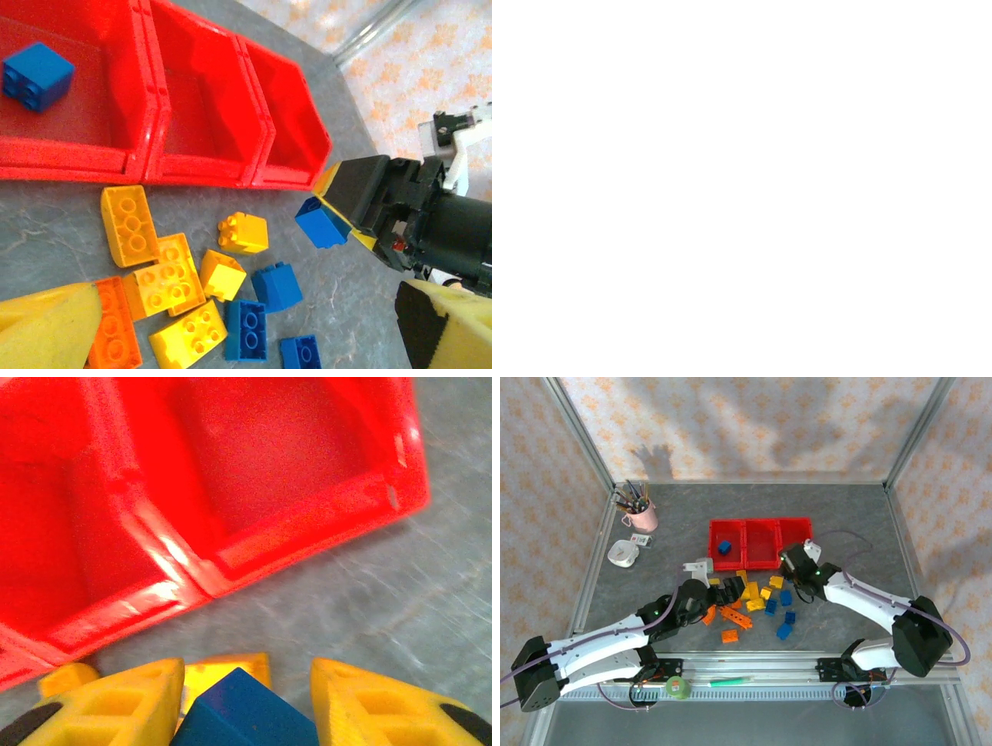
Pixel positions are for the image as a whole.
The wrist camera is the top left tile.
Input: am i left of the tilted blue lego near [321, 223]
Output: yes
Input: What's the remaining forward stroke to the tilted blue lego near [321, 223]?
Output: around 15.4 centimeters
